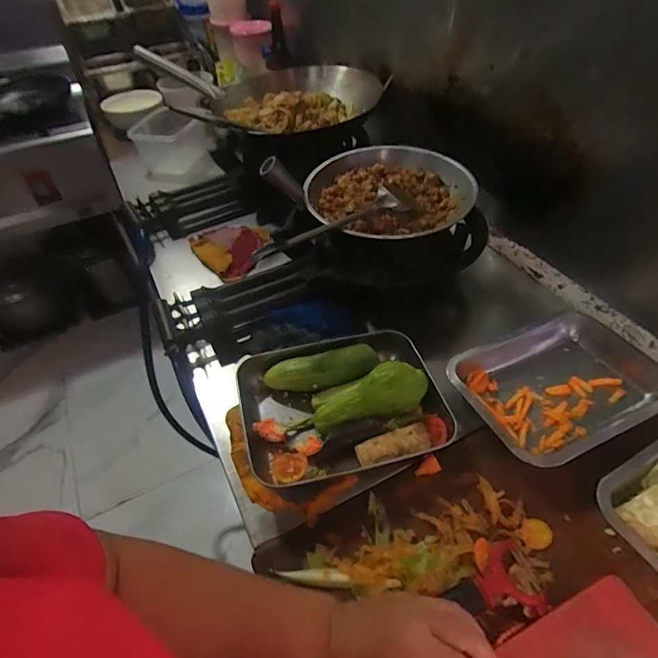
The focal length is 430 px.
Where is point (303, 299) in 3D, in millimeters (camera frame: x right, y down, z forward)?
(-41, -47, 695)

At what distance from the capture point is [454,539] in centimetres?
47.6

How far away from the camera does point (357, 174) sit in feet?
2.664

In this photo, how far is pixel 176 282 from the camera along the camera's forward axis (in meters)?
0.948

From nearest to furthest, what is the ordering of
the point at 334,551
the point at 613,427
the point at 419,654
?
the point at 419,654 → the point at 334,551 → the point at 613,427

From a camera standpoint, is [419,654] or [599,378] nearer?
[419,654]

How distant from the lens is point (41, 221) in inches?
67.60

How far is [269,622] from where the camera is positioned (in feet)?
1.093

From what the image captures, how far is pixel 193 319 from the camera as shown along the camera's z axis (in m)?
0.729

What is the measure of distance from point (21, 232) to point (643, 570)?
2195 millimetres

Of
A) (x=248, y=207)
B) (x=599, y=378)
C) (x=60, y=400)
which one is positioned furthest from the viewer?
(x=60, y=400)

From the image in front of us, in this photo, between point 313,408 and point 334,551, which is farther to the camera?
point 313,408

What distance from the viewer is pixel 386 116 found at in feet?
3.389

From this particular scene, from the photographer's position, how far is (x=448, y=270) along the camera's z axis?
0.676 metres

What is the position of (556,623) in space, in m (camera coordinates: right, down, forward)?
(0.210, 0.272, 0.401)

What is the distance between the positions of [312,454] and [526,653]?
0.280 m

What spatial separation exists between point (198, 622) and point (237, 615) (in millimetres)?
28

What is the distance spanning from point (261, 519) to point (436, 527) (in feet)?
0.660

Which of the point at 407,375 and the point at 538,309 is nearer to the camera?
the point at 407,375

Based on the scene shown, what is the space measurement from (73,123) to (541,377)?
1.829 metres

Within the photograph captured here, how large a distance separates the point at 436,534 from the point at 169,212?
0.885 meters

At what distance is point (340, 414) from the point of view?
0.568 metres

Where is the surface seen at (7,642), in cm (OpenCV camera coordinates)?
(-12.8, 12.5, 17.3)
